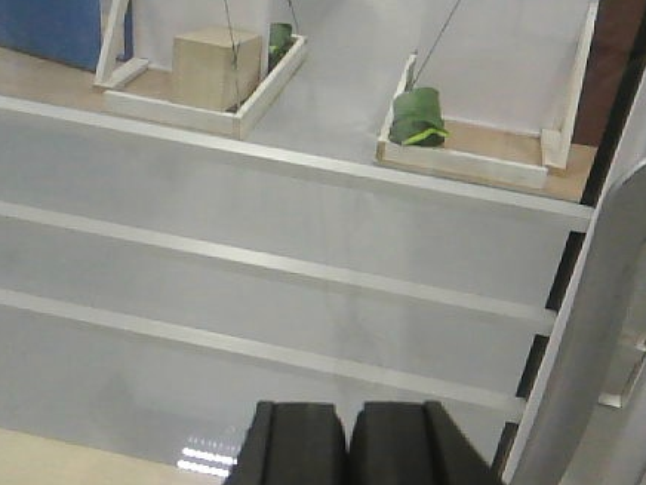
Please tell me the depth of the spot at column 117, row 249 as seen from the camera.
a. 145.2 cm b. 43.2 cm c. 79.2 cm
b. 43.2 cm
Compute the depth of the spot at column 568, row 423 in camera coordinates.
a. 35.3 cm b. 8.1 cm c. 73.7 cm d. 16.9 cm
a. 35.3 cm
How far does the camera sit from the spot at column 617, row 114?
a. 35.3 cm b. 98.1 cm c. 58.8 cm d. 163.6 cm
a. 35.3 cm
